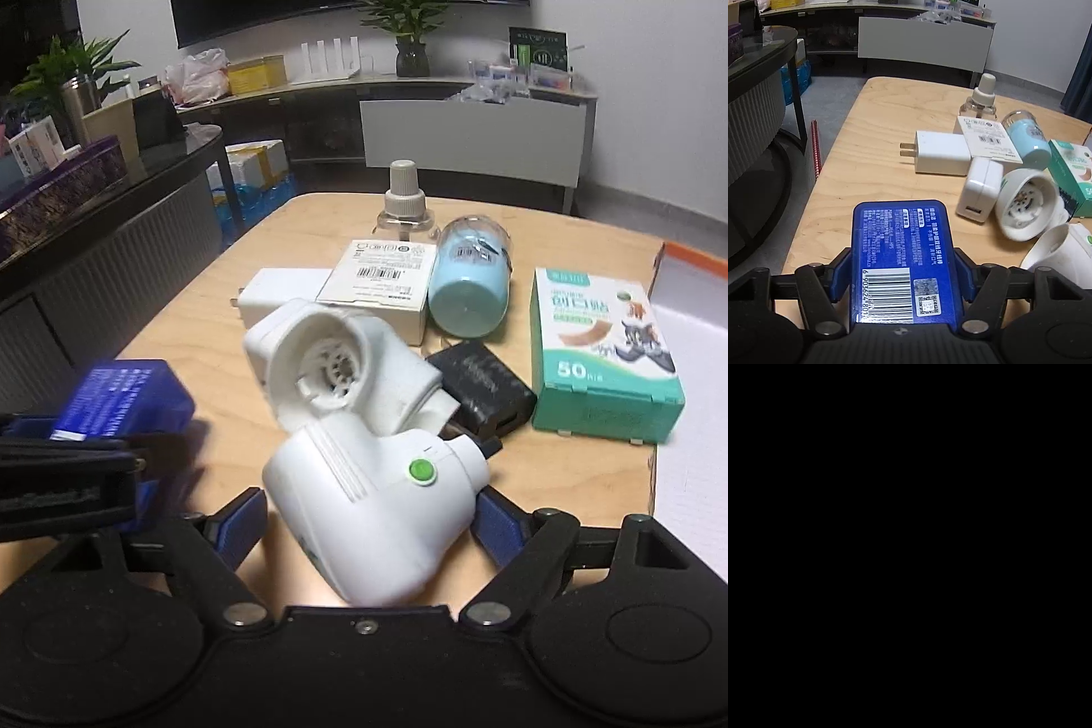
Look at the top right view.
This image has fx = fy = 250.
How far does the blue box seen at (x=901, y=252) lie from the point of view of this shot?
12.5 centimeters
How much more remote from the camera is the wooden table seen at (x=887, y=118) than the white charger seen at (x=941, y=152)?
8.0 centimeters
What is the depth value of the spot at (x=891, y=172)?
23.7 centimeters
